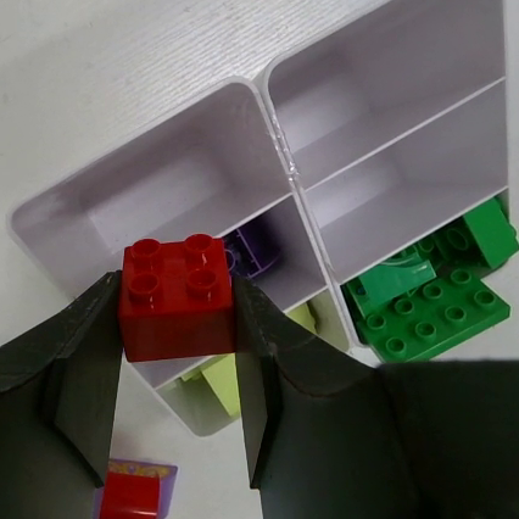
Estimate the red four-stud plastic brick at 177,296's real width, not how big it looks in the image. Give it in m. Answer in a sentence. The physical width of the red four-stud plastic brick at 177,296 comes out to 0.031 metres.
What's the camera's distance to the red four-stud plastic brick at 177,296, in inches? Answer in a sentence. The estimated depth of the red four-stud plastic brick at 177,296 from the camera is 5.2 inches.
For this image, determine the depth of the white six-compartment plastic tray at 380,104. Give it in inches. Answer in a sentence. Looking through the camera, the white six-compartment plastic tray at 380,104 is about 11.0 inches away.
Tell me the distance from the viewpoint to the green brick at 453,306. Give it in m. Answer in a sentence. The green brick at 453,306 appears at a camera distance of 0.227 metres.
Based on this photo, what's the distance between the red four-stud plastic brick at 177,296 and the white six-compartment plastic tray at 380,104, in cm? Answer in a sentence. As the crow flies, the red four-stud plastic brick at 177,296 to the white six-compartment plastic tray at 380,104 is 20.8 centimetres.
